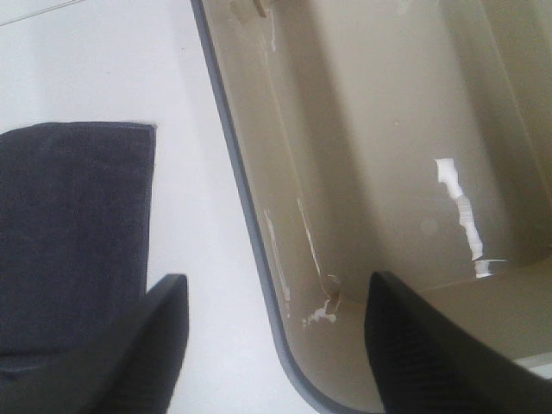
depth reading for the beige basket at 388,155 (cm) = 39.5
d(the spot at 279,102, the beige basket at 388,155) (cm) = 11.5
camera depth of the spot at 273,111 (cm) = 41.3
straight-line distance the spot at 337,400 to the spot at 209,169 (cm) = 27.1
farther from viewpoint the spot at 337,400 vs the spot at 209,169 = spot at 209,169
